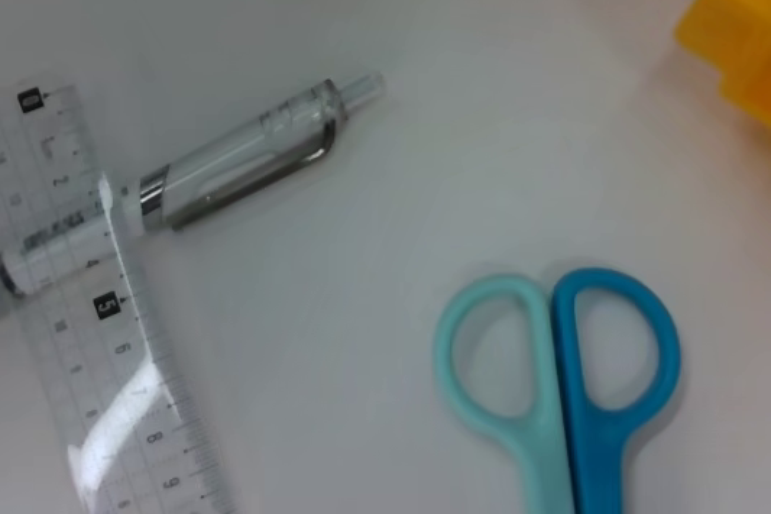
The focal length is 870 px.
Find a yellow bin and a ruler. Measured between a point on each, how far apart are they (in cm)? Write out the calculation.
Yellow bin: at (751, 22), depth ≈ 15.2 cm
Ruler: at (136, 440), depth ≈ 19.1 cm
Difference across the image ≈ 14.3 cm
Depth difference = 19.1 - 15.2 = 3.9 cm
Straight-line distance = √(difference across the image² + depth difference²) = √(14.3² + 3.9²) = 14.8 cm
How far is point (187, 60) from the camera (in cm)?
21.7
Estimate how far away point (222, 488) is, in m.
0.188
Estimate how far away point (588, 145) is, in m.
0.206
